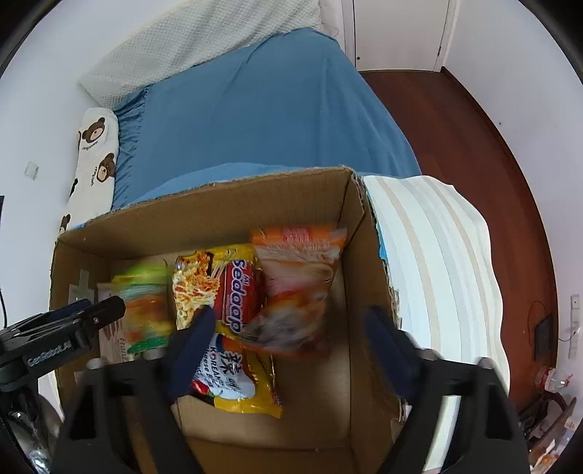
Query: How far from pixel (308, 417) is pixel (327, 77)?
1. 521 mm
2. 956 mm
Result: 2
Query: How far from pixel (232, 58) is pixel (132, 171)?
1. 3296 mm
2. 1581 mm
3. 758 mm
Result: 3
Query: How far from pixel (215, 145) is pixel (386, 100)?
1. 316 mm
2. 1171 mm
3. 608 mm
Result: 2
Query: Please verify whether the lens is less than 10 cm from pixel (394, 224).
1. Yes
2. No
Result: 2
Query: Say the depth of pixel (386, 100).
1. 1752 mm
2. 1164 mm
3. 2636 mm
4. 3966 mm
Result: 2
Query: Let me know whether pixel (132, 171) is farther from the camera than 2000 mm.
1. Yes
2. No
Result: 2
